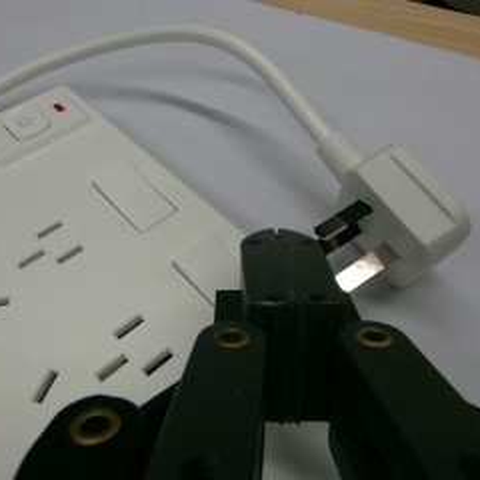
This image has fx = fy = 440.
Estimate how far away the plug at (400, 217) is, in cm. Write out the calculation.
Actual span ~ 3.7 cm
Endpoints: (326, 220), (466, 215)
Span in pixels = sqrt((466 - 326)**2 + (220 - 215)**2) = 140 px
Depth = focal length * actual span / span in pixels = 440 * 3.7 / 140 = 11.6 cm
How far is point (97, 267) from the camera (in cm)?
12.1
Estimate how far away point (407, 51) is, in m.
0.231
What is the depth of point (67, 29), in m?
0.263
